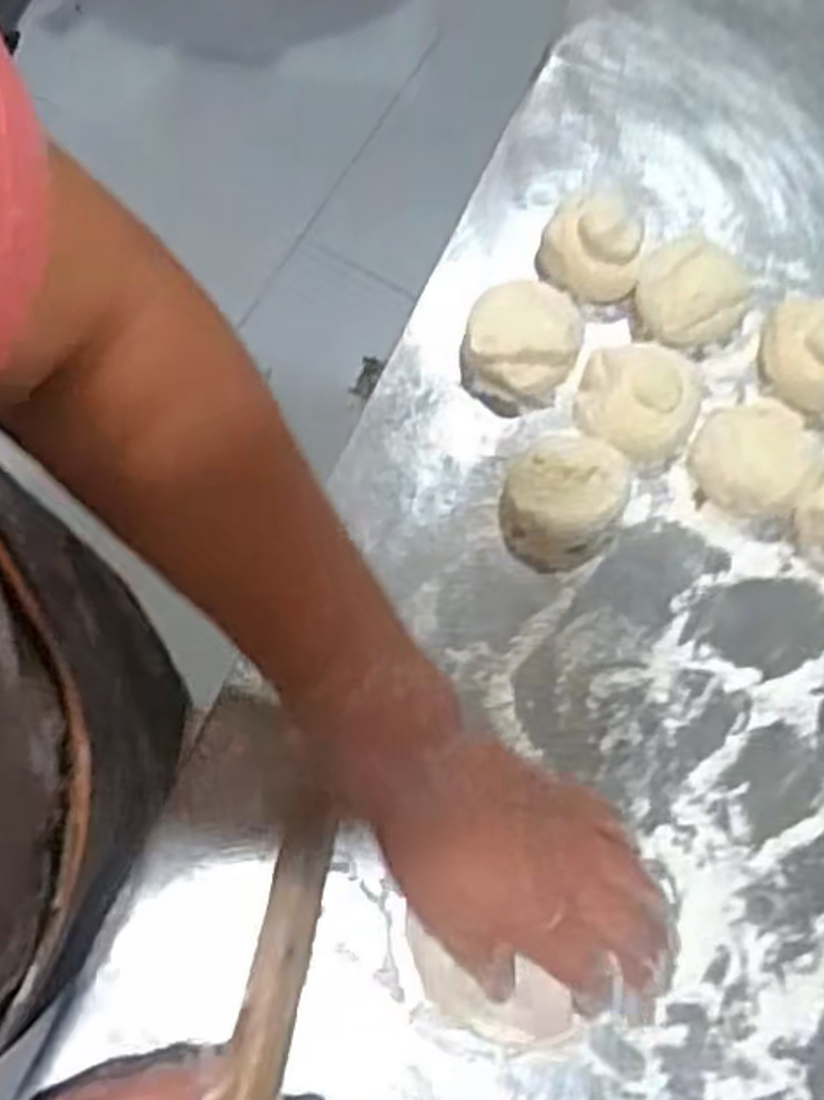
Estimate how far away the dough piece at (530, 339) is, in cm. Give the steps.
Endpoints: (516, 280), (516, 415)
Actual size ≈ 7.0 cm
Size in the image = 415 − 280 = 135 px
Focal length ≈ 1060 px
Depth = focal length × actual size / size in the image = 1060 × 7.0 / 135 = 55.0 cm
